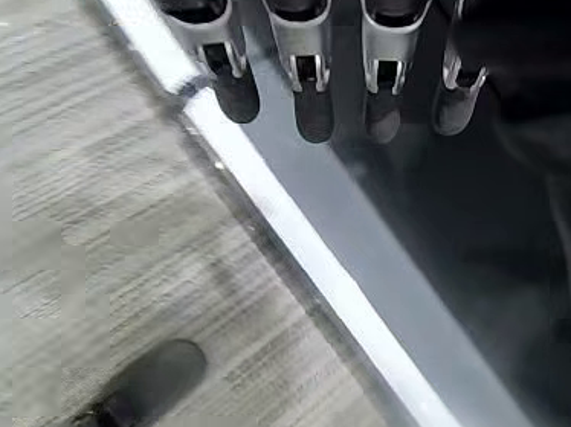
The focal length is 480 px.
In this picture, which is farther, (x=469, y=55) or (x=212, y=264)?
(x=212, y=264)

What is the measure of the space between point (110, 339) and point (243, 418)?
0.152m

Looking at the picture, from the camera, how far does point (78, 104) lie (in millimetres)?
528

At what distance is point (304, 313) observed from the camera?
1.736 feet

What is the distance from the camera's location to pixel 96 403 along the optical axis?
0.484 m

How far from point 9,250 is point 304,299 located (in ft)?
0.928

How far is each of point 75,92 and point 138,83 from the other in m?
0.059

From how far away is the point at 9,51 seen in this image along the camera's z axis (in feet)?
1.730

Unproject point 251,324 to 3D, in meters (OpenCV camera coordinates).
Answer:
(-0.035, 0.118, 0.518)

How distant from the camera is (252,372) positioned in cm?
51.0

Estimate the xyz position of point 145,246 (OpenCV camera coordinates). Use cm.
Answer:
(-13.8, 3.4, 51.6)

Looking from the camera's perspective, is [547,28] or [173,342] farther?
[173,342]

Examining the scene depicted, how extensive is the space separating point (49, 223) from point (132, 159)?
0.097 meters

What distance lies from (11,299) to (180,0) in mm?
458

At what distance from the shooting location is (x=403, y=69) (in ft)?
0.540

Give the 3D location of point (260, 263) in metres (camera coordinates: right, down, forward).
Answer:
(-0.026, 0.054, 0.532)

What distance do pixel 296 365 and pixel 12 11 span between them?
461 millimetres

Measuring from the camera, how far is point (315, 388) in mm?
516

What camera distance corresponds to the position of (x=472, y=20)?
0.194 ft

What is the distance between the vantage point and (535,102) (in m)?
0.058

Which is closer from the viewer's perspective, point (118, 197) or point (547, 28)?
point (547, 28)
